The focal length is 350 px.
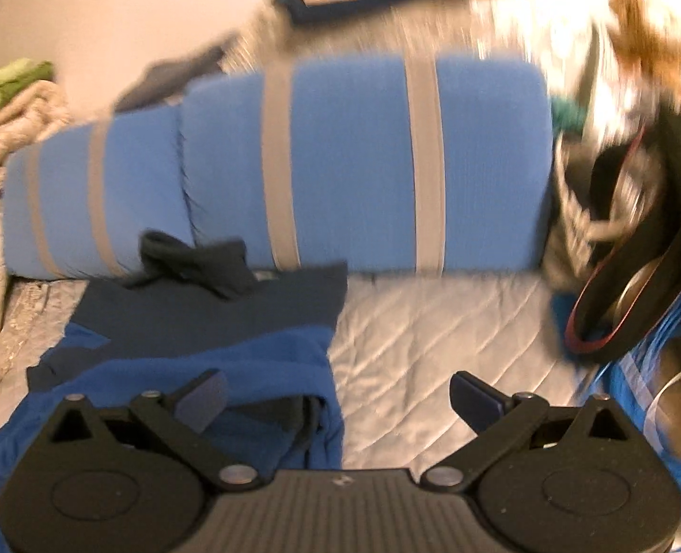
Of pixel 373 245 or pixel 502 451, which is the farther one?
pixel 373 245

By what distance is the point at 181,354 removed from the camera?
43.3 cm

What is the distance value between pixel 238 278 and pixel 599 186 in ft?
1.773

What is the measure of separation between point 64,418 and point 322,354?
1.109 ft

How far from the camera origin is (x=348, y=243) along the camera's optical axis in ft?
1.725

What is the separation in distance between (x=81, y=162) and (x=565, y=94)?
0.914 m

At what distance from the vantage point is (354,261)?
1.771ft

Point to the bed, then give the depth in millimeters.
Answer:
(437, 337), 428 millimeters

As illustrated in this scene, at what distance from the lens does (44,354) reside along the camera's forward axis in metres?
0.422

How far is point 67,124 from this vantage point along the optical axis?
78.3cm

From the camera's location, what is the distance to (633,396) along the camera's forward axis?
0.291 meters

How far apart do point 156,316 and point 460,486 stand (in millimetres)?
535

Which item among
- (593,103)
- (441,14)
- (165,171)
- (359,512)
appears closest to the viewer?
(359,512)

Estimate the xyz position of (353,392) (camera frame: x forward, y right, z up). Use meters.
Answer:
(0.401, 0.015, -0.137)

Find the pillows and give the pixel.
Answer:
[356, 157]

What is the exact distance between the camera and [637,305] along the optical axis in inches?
11.83

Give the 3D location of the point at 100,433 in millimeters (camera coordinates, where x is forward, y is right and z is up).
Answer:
(59, -53, -34)

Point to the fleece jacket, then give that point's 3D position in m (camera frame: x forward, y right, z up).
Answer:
(228, 351), at (0.418, -0.140, -0.093)

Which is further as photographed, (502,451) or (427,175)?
(427,175)

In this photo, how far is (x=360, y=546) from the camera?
3.9 centimetres
